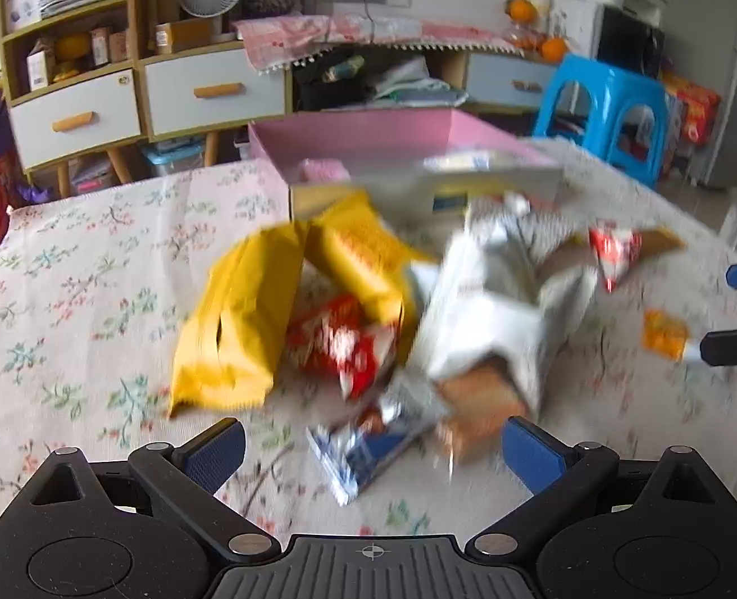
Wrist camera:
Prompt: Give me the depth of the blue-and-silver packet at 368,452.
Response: The blue-and-silver packet at 368,452 has a depth from the camera of 0.166m.

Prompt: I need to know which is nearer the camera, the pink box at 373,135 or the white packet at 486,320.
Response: Between the white packet at 486,320 and the pink box at 373,135, the nearer to the camera turns out to be the white packet.

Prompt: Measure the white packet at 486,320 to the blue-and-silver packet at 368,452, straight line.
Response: In the real scene, the white packet at 486,320 and the blue-and-silver packet at 368,452 are separated by 0.076m, point to point.

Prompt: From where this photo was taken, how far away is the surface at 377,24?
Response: In this image, the depth of the surface at 377,24 is roughly 1.014m.

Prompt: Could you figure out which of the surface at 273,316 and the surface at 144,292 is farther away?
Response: Ranking the surface at 273,316 and the surface at 144,292 by depth, the farther comes out as the surface at 144,292.

